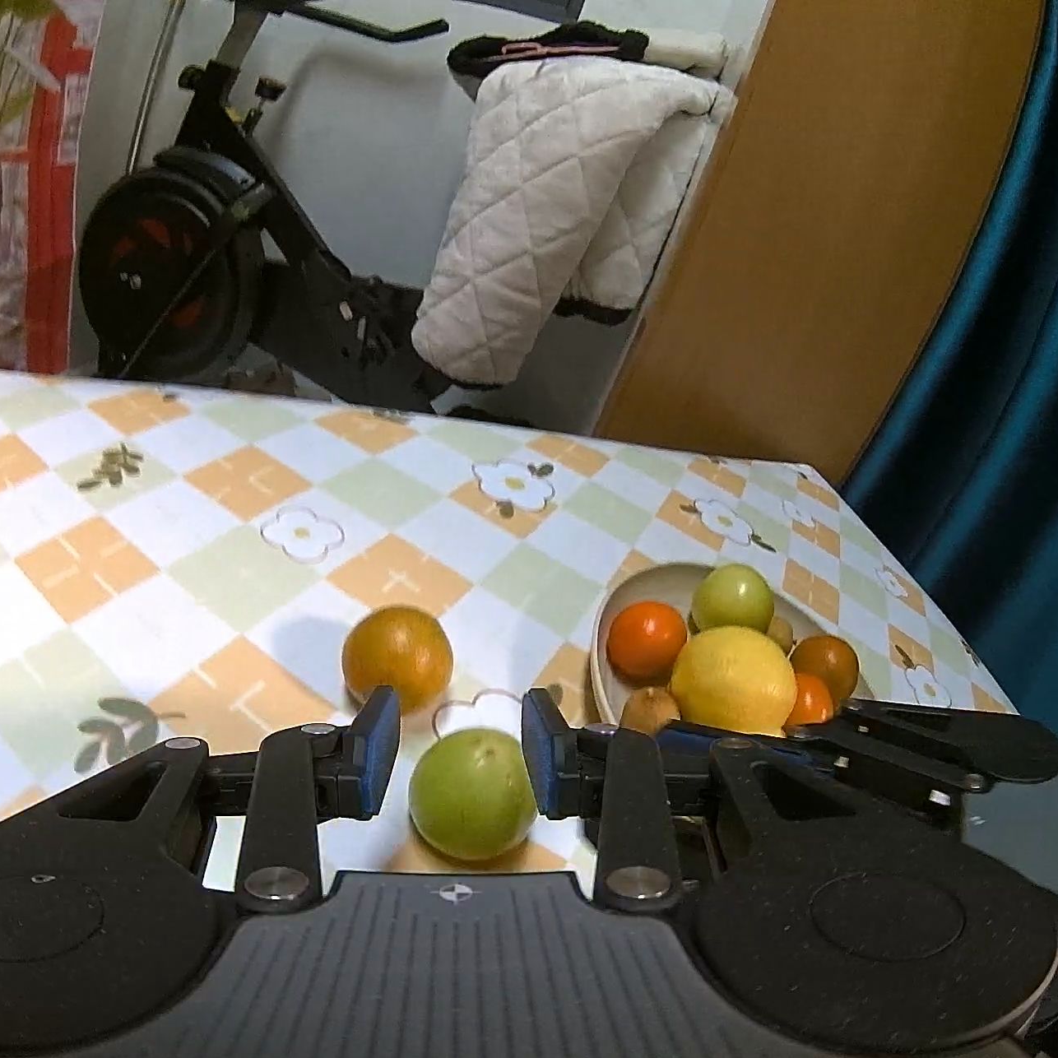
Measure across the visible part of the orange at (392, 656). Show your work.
Physical size ≈ 4.4 cm
Edge pixels: (341, 651), (453, 664)
Apparent size = √((453 - 341)² + (664 - 651)²) = 113 px
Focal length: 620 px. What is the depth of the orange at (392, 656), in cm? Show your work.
Distance from the camera = focal length × physical size / apparent size = 620 × 4.4 / 113 = 24.1 cm
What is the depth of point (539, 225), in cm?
68.0
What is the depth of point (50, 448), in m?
0.31
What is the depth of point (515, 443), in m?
0.46
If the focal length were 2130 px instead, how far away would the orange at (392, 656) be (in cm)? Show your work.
Distance from the camera = focal length × physical size / apparent size = 2130 × 4.4 / 113 = 82.9 cm
